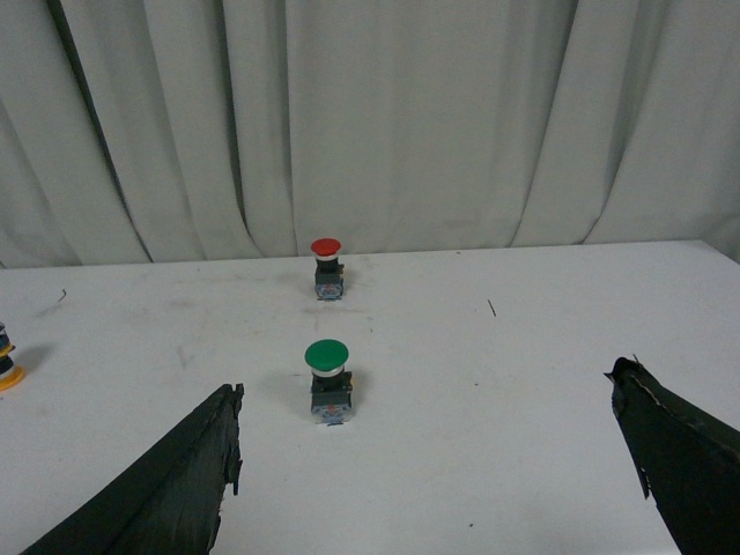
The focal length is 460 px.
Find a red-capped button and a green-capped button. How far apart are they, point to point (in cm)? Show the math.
Red-capped button: pixel (325, 248), depth ≈ 58.2 cm
Green-capped button: pixel (327, 355), depth ≈ 40.7 cm
Offset in the image plane ≈ 11.0 cm
Depth offset = 58.2 − 40.7 = 17.5 cm
Distance = √(offset in the image plane² + depth offset²) = √(11.0² + 17.5²) = 20.7 cm
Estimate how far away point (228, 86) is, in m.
0.568
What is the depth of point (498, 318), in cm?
57.0
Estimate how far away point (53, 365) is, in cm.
51.8
